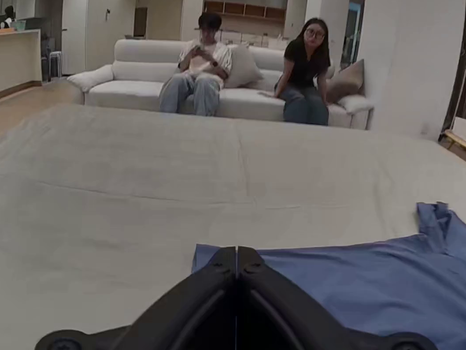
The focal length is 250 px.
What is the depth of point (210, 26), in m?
2.00
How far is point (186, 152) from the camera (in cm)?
69.8
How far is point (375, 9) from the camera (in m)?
1.83
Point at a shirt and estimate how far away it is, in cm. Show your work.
Pixel: (305, 70)
Endpoints: (284, 52), (314, 78)
Span in the image = sqrt((314 - 284)**2 + (78 - 52)**2) = 40 px
True span ~ 32.3 cm
Distance from the camera = focal length * true span / span in the image = 250 * 32.3 / 40 = 201.9 cm
